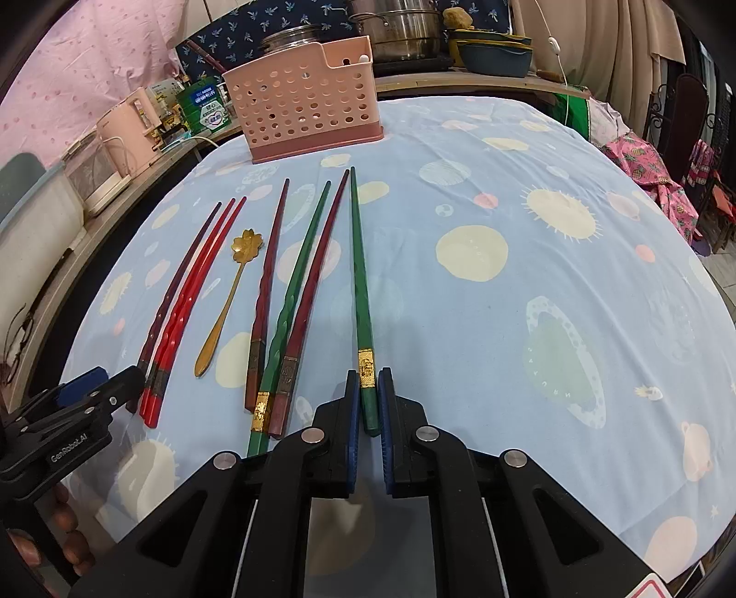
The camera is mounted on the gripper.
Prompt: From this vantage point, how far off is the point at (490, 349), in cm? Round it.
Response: 12 centimetres from the camera.

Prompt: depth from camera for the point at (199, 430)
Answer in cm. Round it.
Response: The point at (199, 430) sits about 12 centimetres away.

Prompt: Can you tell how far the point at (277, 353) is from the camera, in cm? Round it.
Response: Around 14 centimetres.

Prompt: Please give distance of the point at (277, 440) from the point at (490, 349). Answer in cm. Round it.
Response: Around 11 centimetres, point to point.

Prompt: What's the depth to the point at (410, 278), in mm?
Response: It's about 159 millimetres away.

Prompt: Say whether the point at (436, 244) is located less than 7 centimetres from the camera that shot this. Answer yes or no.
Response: No

